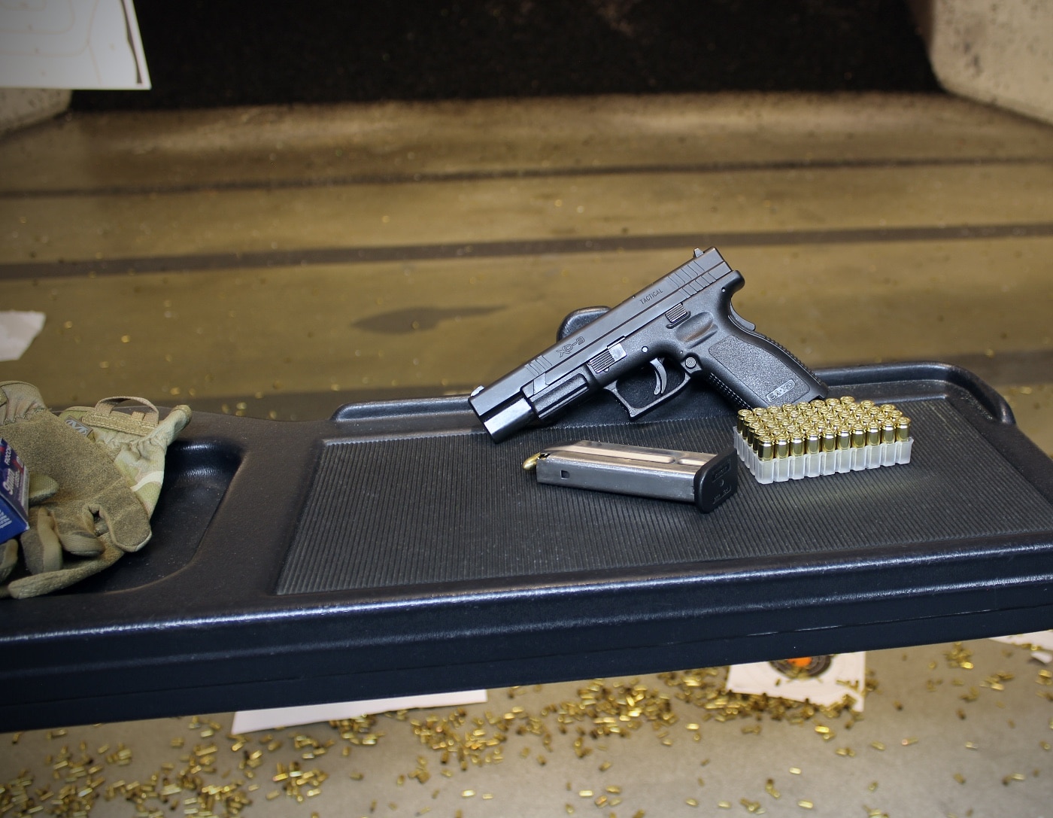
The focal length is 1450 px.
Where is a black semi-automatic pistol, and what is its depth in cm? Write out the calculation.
Location: (656, 342)
Edge pixels: (473, 393), (789, 352)
Size in pixels = √((789 - 473)² + (393 - 352)²) = 319 px
Actual size ≈ 21.8 cm
Depth = focal length · actual size / size in pixels = 1450 · 21.8 / 319 = 99.1 cm
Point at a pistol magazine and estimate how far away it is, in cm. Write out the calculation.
Location: (639, 470)
Edge pixels: (526, 462), (736, 481)
Size in pixels = √((736 - 526)² + (481 - 462)²) = 211 px
Actual size ≈ 13.5 cm
Depth = focal length · actual size / size in pixels = 1450 · 13.5 / 211 = 92.8 cm
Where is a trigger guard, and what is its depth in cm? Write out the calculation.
Location: (650, 405)
Edge pixels: (618, 402), (690, 381)
Size in pixels = √((690 - 618)² + (402 - 381)²) = 75 px
Actual size ≈ 5.2 cm
Depth = focal length · actual size / size in pixels = 1450 · 5.2 / 75 = 100.5 cm
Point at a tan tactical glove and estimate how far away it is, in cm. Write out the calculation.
Location: (132, 439)
Edge pixels: (75, 405), (163, 467)
Size in pixels = √((163 - 75)² + (467 - 405)²) = 108 px
Actual size ≈ 7.2 cm
Depth = focal length · actual size / size in pixels = 1450 · 7.2 / 108 = 96.7 cm
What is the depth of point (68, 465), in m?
0.933
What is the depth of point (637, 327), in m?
0.992
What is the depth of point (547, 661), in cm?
86.2
